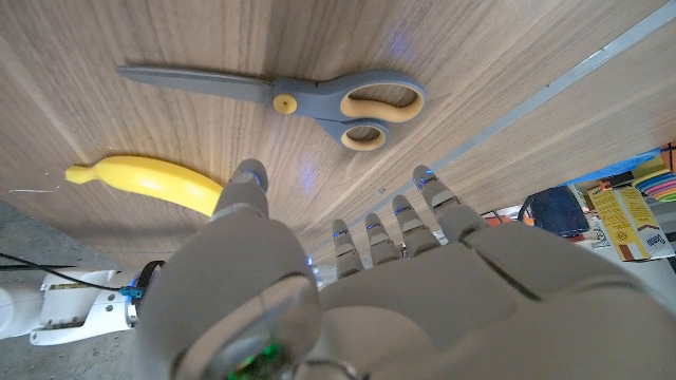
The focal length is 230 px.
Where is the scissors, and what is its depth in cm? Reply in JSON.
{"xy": [320, 100], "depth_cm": 16.5}
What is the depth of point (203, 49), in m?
0.139
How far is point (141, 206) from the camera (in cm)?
32.2
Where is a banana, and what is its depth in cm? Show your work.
Position in the image: (144, 175)
Opposite edges: (140, 193), (149, 158)
Size in the image = √((149 − 140)² + (193 − 158)²) = 36 px
True size ≈ 3.3 cm
Depth = focal length × true size / size in the image = 230 × 3.3 / 36 = 21.1 cm
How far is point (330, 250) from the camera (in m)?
0.723
